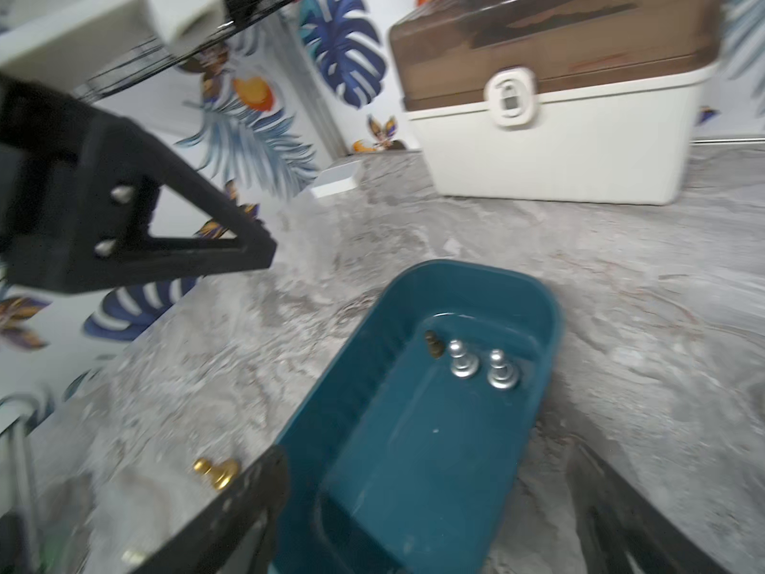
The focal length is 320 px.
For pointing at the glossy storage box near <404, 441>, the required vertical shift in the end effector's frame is down.
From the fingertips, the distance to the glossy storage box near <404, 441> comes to 195 mm.
